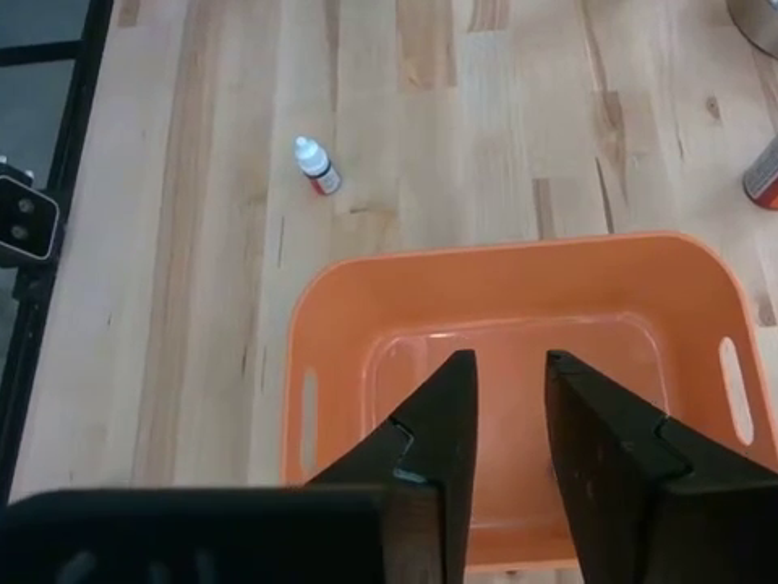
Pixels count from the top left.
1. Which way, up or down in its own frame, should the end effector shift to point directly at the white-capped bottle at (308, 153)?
Up.
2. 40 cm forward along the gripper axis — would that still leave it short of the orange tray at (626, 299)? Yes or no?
No.
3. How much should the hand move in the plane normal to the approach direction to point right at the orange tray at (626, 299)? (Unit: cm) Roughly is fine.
8 cm to the right; 5 cm down.
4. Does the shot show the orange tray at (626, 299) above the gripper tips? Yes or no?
Yes.
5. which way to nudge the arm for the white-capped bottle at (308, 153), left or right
Left.
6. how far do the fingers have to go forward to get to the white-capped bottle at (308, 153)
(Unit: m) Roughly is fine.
0.23 m.
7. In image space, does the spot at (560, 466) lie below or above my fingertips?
Below.
